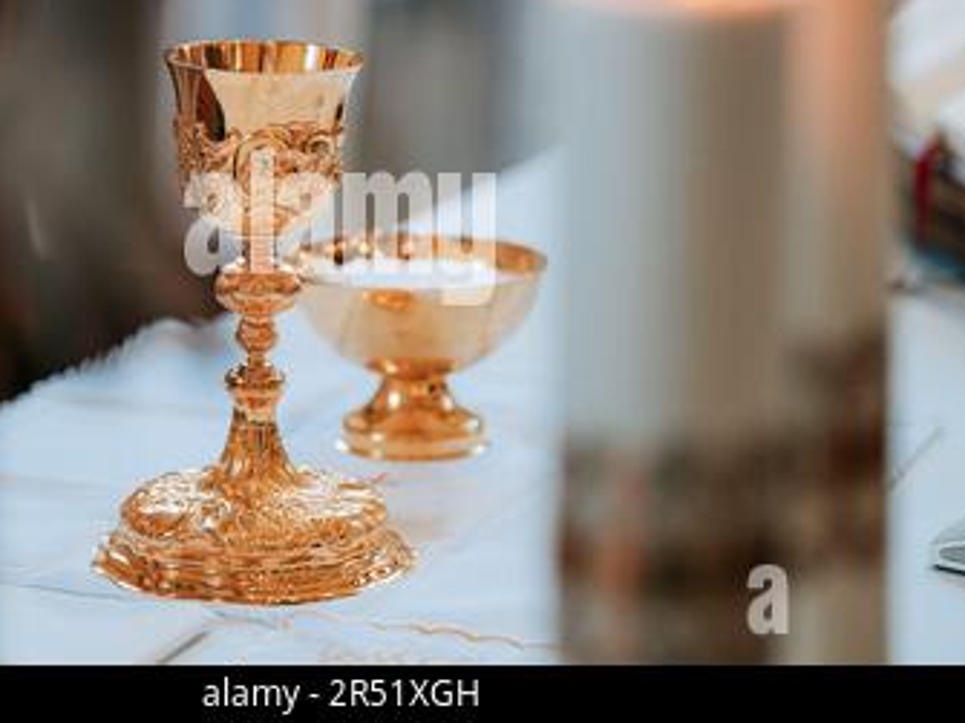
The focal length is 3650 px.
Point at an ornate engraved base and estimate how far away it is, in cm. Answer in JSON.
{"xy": [254, 496], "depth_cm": 158.6}
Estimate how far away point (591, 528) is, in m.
0.85
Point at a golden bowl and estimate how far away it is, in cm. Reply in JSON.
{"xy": [416, 329], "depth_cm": 175.4}
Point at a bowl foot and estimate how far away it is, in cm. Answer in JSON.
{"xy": [413, 424], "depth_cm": 176.9}
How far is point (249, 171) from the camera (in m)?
1.52
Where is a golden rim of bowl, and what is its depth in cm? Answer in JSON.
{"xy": [422, 252], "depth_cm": 180.5}
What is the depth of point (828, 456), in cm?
85.8
